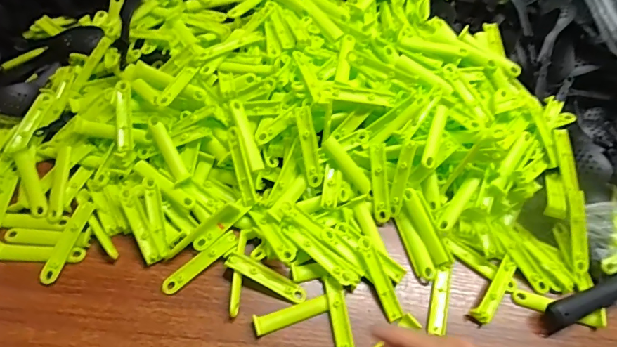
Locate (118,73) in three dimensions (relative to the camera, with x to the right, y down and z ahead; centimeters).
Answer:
(-19.9, -10.5, 43.1)

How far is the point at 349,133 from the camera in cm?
41.1

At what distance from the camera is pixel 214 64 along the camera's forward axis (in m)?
0.426

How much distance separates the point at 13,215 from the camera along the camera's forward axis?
1.246ft

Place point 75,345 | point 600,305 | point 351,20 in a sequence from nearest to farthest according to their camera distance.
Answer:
1. point 75,345
2. point 600,305
3. point 351,20

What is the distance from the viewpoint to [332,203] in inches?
15.41

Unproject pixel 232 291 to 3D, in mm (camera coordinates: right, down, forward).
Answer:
(-64, 100, 350)

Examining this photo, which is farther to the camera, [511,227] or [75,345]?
[511,227]

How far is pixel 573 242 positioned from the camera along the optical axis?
38.8cm

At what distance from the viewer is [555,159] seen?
413 millimetres

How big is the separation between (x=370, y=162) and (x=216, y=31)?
0.223 meters

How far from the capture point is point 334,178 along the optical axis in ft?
1.308

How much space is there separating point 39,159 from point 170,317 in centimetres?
21.6

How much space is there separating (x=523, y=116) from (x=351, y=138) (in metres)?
0.182

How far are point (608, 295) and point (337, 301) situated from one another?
9.57 inches

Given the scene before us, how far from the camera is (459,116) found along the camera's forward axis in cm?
40.8

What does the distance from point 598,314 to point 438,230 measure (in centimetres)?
15.3

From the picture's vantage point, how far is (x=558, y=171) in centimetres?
41.6

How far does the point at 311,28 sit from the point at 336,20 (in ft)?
0.108

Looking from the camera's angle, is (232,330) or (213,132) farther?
(213,132)

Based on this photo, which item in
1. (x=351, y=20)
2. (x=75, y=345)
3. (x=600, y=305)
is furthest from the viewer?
(x=351, y=20)

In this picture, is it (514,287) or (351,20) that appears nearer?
(514,287)

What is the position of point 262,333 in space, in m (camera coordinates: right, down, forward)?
(-0.038, 0.132, 0.340)
